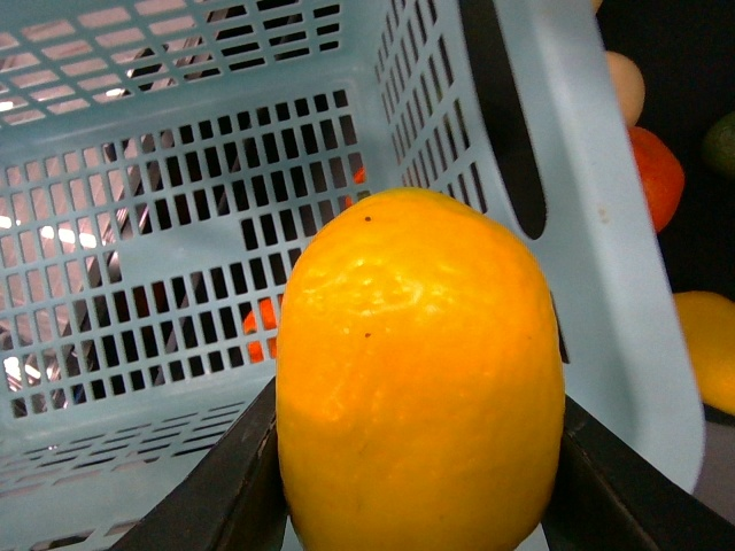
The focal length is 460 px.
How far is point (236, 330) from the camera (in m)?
0.35
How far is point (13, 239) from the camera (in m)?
0.32
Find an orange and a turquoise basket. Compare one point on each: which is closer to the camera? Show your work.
Orange: at (419, 381), depth ≈ 6.3 cm
Turquoise basket: at (185, 137), depth ≈ 33.3 cm
Compare the depths: 6.3 < 33.3
Closer: orange
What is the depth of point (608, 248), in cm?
12.7
